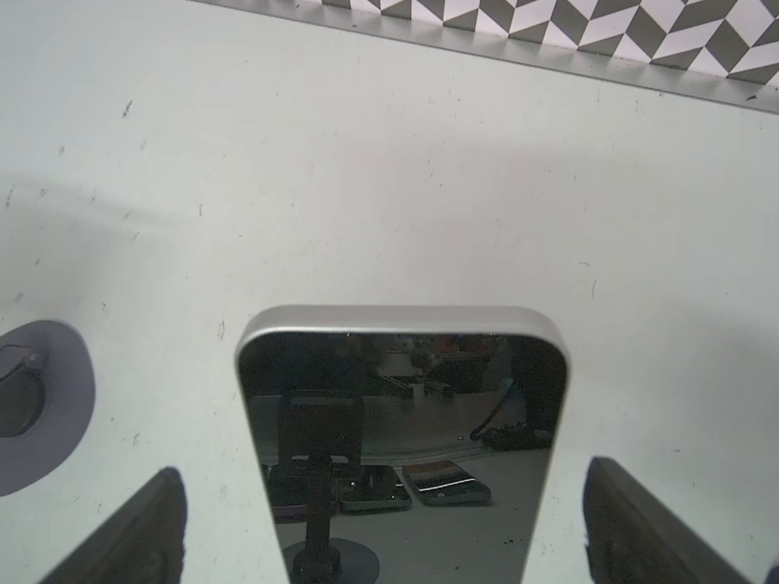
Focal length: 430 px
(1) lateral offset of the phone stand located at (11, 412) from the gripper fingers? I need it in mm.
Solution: Left: 186 millimetres.
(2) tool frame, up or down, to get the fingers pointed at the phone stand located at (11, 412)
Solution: Down.
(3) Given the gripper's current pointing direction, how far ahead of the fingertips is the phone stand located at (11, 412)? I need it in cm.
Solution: 11 centimetres.
